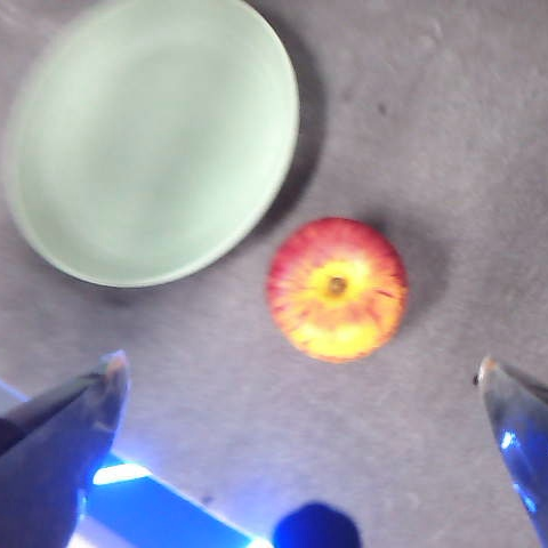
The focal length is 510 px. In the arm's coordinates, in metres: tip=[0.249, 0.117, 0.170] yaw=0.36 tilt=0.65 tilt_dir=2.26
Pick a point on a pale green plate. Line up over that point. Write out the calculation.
Pale green plate: pixel (155, 119)
Going straight down, the gripper lands at: (373, 386)
Error right in the picture ≈ -0.142 m
Error up in the picture ≈ 0.176 m
Picture right, in the arm's axes = (cos(yaw), sin(yaw)) = (cos(0.36), sin(0.36)) = (0.936, 0.352)
Picture up, in the arm's axes = (-sin(yaw), cos(yaw)) = (-0.352, 0.936)
Move = error right × picture right + error up × picture up = -0.142 × (0.936, 0.352) + 0.176 × (-0.352, 0.936) = (-0.195, 0.115) m
Goal = tip + move = (0.249, 0.117) + (-0.195, 0.115) = (0.054, 0.232) m
Distance to move = √((-0.195)² + 0.115²) = 0.226 m
Already lined up (within 0.02 m)? 0.226 ≥ 0.02, so no
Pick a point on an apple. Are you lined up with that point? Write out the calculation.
Apple: pixel (338, 284)
Going straight down, the gripper lands at: (373, 386)
Error right in the picture ≈ -0.008 m
Error up in the picture ≈ 0.044 m
Picture right, in the arm's axes = (cos(yaw), sin(yaw)) = (cos(0.36), sin(0.36)) = (0.936, 0.352)
Picture up, in the arm's axes = (-sin(yaw), cos(yaw)) = (-0.352, 0.936)
Move = error right × picture right + error up × picture up = -0.008 × (0.936, 0.352) + 0.044 × (-0.352, 0.936) = (-0.023, 0.038) m
Goal = tip + move = (0.249, 0.117) + (-0.023, 0.038) = (0.226, 0.155) m
Distance to move = √((-0.023)² + 0.038²) = 0.044 m
Lined up (within 0.02 m)? 0.044 ≥ 0.02, so no
